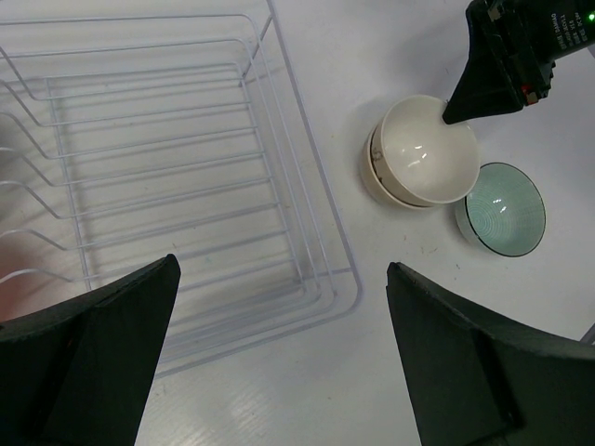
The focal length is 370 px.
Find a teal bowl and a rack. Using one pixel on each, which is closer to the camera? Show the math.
Teal bowl: at (500, 217), depth ≈ 45.1 cm
Rack: at (155, 134), depth ≈ 38.8 cm
Comparison: 38.8 < 45.1
Answer: rack
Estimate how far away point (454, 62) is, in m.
0.519
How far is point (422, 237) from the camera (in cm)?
44.6
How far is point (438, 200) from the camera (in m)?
0.375
